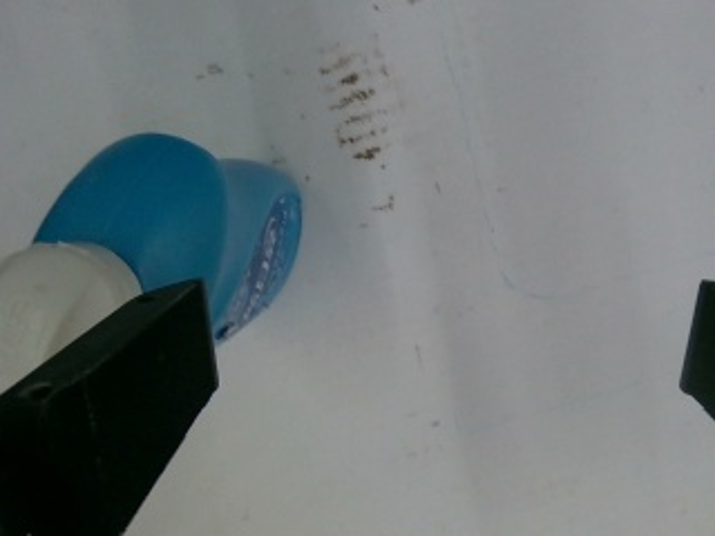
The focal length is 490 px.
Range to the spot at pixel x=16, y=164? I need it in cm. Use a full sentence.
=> From the viewpoint of this photo, the spot at pixel x=16, y=164 is 30.7 centimeters away.
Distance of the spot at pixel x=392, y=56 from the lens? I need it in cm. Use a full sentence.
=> The estimated depth of the spot at pixel x=392, y=56 from the camera is 29.0 centimeters.
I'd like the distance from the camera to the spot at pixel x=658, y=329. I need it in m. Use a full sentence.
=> From the lens, the spot at pixel x=658, y=329 is about 0.301 meters away.
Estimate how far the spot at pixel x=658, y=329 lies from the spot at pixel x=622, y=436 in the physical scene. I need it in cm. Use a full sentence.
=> The spot at pixel x=658, y=329 lies at a distance from the spot at pixel x=622, y=436 of about 7.6 centimeters.
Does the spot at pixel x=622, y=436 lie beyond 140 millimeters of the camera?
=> Yes.
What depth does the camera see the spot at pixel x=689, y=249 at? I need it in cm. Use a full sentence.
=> The spot at pixel x=689, y=249 is at a depth of 29.4 centimeters.
